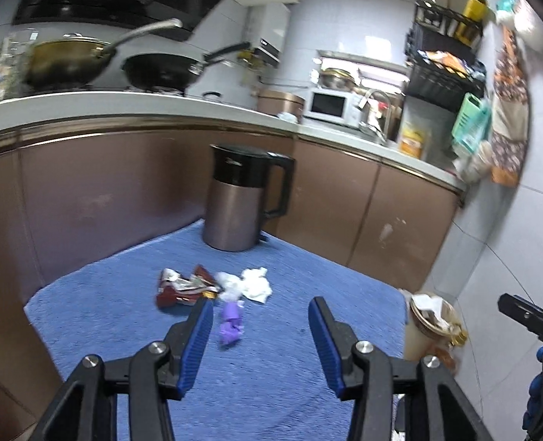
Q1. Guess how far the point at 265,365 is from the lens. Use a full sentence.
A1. In this image, the depth of the point at 265,365 is roughly 29.2 centimetres.

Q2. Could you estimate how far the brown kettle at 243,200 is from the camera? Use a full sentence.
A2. The brown kettle at 243,200 is at a depth of 53.6 centimetres.

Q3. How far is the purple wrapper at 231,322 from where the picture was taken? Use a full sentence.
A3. The range from the camera to the purple wrapper at 231,322 is 32.9 centimetres.

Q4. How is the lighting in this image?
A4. Bright and fairly even

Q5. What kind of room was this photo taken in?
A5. A kitchen

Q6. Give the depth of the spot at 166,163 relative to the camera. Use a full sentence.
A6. The estimated depth of the spot at 166,163 from the camera is 52.3 centimetres.

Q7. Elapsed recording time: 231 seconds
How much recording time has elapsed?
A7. 231 seconds

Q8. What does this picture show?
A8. A kitchen where an electric kettle and some crumpled wrappers sit on a blue surface below a counter with pans, with black gripper fingers in the foreground.

